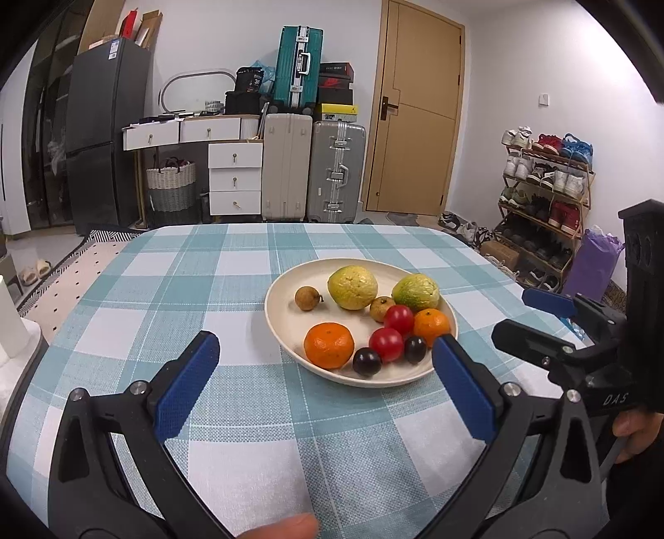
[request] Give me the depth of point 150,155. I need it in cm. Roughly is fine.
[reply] Close to 166 cm.
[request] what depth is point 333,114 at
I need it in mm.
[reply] Estimated at 1684 mm.
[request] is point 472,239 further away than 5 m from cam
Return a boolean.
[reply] False
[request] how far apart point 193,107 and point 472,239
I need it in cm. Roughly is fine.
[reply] Estimated: 276 cm.
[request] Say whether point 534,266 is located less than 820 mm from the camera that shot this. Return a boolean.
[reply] False
